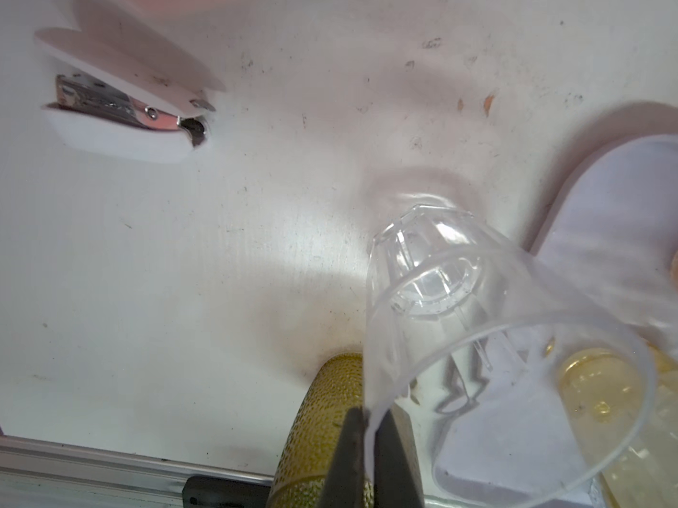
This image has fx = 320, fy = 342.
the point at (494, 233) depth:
15.8 centimetres
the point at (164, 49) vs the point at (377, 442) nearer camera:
the point at (377, 442)
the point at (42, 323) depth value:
22.8 centimetres
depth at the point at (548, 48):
12.5 centimetres
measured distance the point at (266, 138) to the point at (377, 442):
13.0 centimetres
